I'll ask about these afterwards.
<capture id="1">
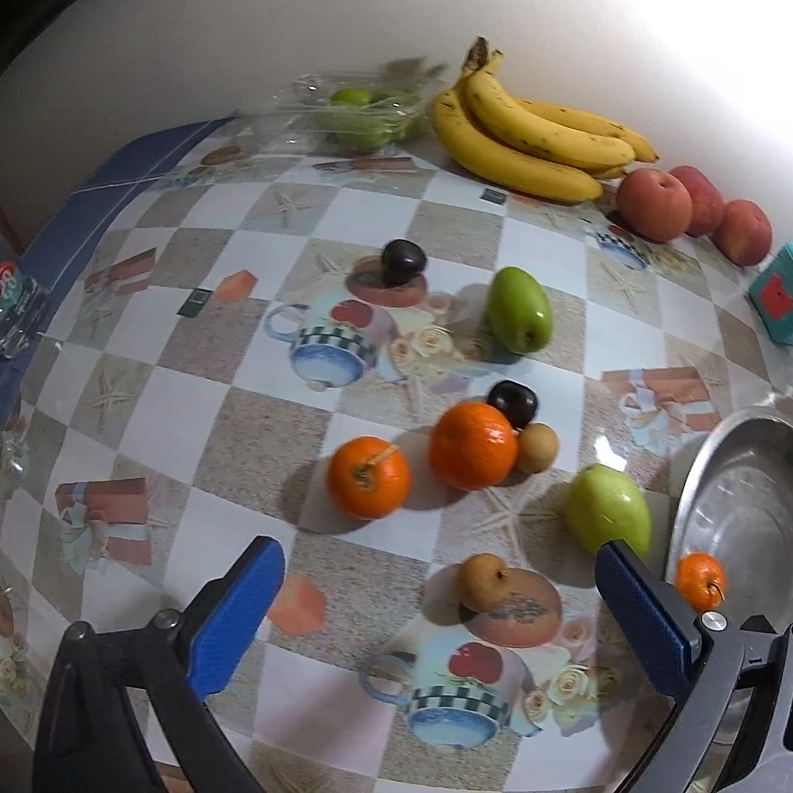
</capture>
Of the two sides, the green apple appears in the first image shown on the right.
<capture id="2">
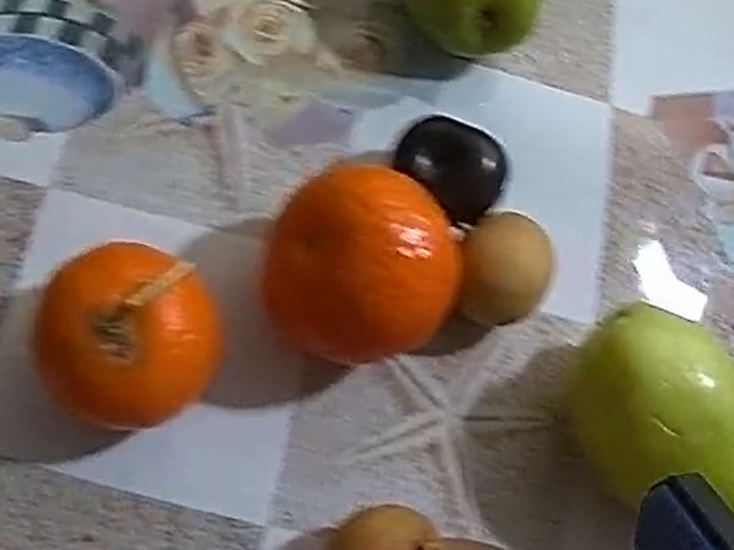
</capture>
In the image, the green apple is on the right.
